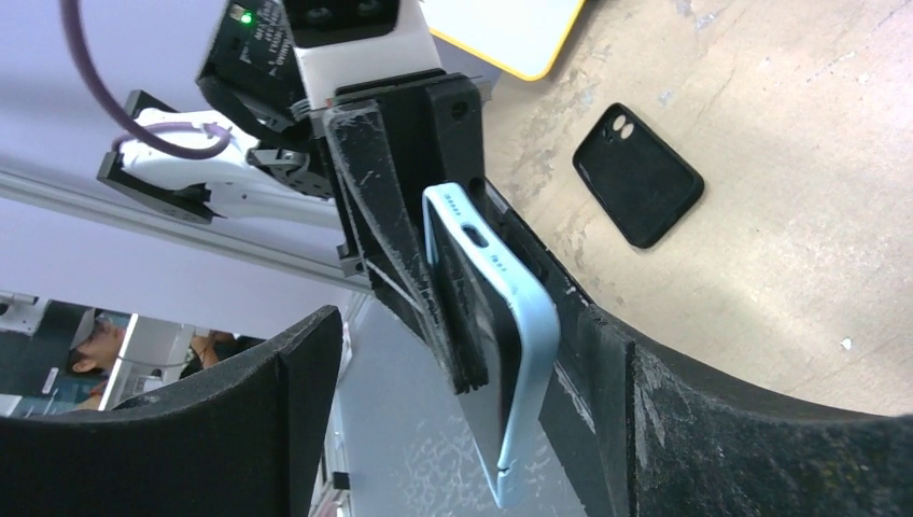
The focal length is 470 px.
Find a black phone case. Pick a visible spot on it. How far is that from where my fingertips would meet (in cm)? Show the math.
Where the fingertips would meet: pixel (460, 314), depth ≈ 15.0 cm
Black phone case: pixel (645, 183), depth ≈ 40.2 cm
Ahead = object depth - fingertip depth = 40.2 - 15.0 = 25.2 cm
Right of the fingertips ≈ 15.7 cm
Down from the fingertips ≈ -8.6 cm
Straight-line distance = √(ahead² + right² + down²) = √(25.2² + 15.7² + (-8.6)²) = 30.9 cm
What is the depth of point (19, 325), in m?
0.943
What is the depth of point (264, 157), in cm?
32.5
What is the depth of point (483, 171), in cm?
20.1
